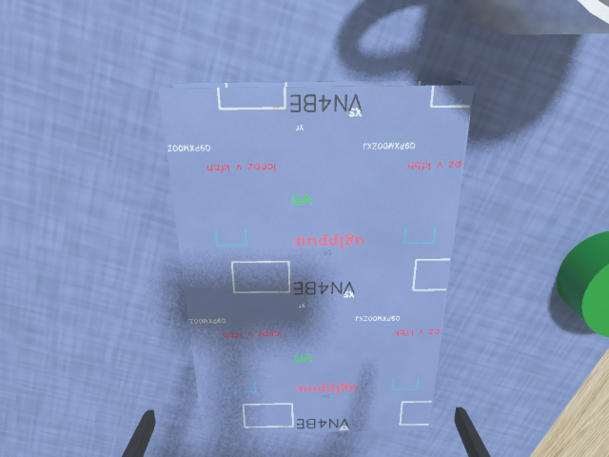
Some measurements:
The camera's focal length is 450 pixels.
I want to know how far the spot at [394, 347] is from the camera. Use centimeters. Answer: 22.9 cm
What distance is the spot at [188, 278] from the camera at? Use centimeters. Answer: 21.2 cm
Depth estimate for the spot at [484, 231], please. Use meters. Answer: 0.229 m
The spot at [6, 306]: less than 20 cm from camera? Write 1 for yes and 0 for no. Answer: 0
